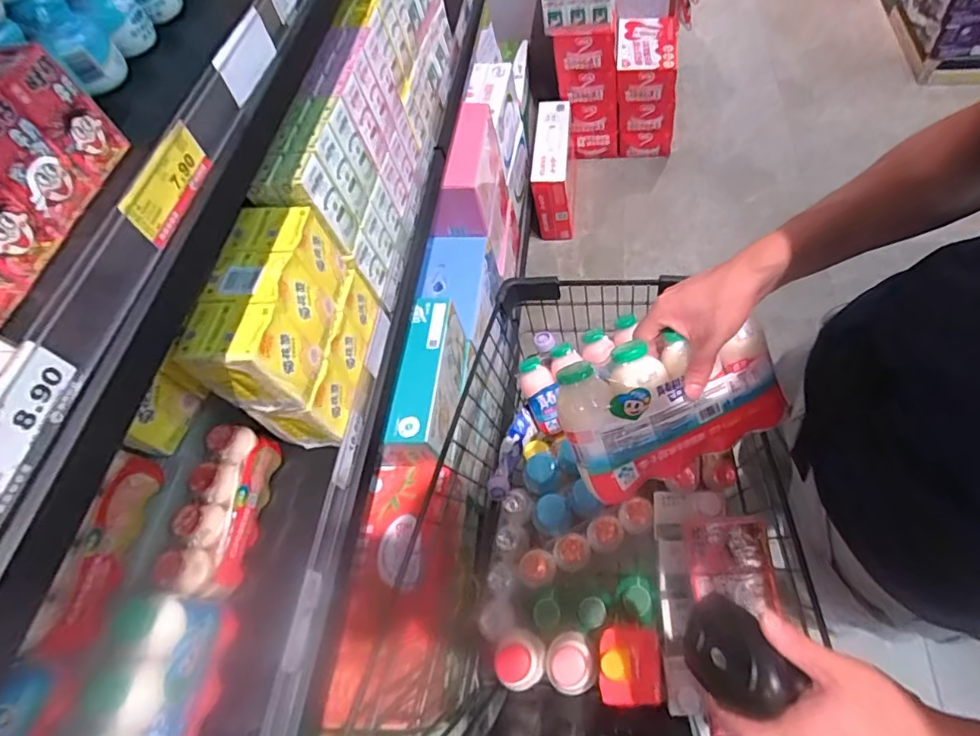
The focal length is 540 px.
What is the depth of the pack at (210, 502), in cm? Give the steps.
Edge pixels: (250, 427), (188, 597)
True span ≈ 19.8 cm
Span in the image = √((250 - 188)² + (597 - 427)²) = 181 px
Distance = focal length · true span / span in the image = 540 · 19.8 / 181 = 59.1 cm
